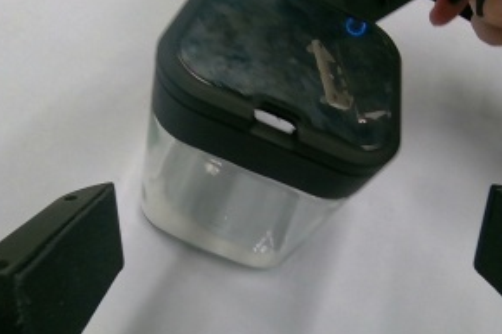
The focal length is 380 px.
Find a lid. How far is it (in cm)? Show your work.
Pixel: (276, 92)
Opposite edges: (165, 34), (398, 131)
Size in the image = sqrt((398 - 165)^2 + (131 - 34)^2) = 252 px
Physical size ≈ 7.4 cm
Depth = focal length * physical size / size in the image = 380 * 7.4 / 252 = 11.2 cm
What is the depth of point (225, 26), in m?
0.113
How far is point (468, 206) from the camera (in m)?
0.235
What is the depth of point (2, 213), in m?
0.147
